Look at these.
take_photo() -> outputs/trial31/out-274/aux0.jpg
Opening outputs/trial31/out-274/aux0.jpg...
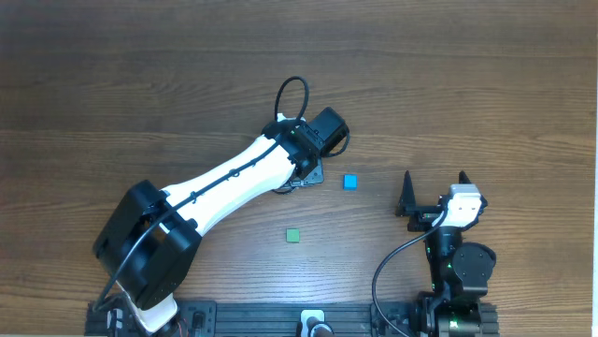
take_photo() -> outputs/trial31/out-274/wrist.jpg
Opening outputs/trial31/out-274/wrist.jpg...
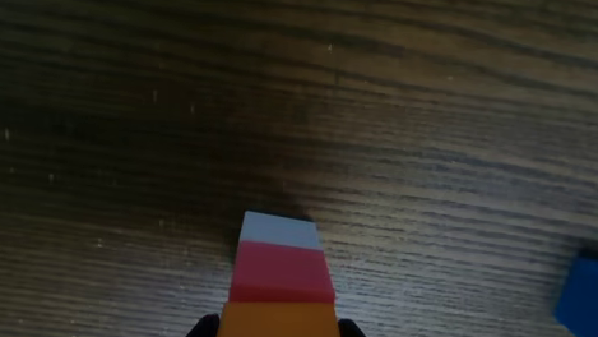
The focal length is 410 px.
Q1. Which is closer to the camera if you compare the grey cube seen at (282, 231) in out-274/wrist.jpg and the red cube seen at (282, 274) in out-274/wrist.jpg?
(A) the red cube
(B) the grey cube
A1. (A) the red cube

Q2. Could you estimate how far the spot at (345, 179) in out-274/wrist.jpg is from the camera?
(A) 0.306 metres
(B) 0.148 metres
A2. (B) 0.148 metres

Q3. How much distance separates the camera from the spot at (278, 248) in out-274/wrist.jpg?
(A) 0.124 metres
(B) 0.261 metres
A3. (A) 0.124 metres

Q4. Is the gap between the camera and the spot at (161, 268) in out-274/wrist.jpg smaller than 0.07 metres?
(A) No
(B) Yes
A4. (A) No

